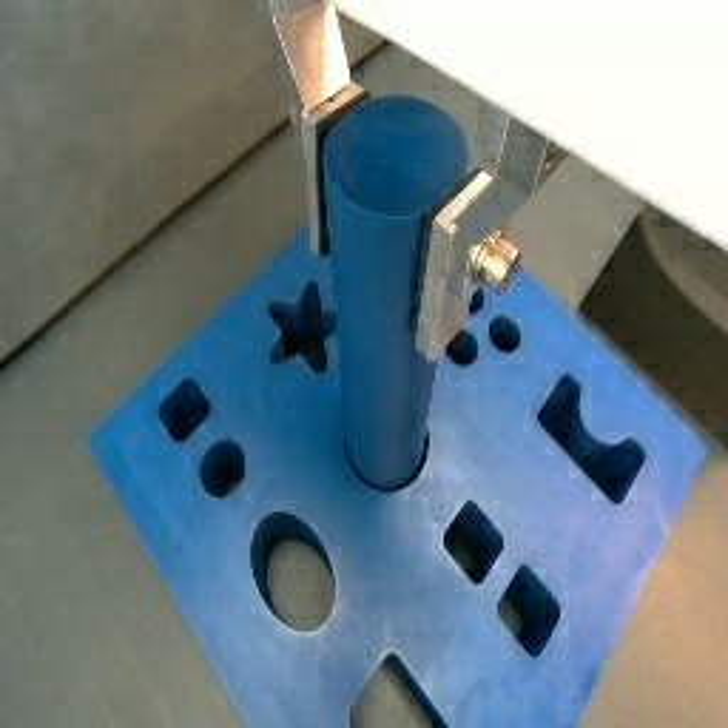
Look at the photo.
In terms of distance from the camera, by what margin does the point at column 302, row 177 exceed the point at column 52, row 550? 9.8 cm
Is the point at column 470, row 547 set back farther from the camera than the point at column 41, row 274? no
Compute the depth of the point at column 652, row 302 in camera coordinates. 27.4 cm
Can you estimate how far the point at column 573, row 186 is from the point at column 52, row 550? 41.5 cm
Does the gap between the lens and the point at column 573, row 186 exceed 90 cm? no
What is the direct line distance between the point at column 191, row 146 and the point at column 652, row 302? 32.2 cm
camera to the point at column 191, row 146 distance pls 32.4 cm
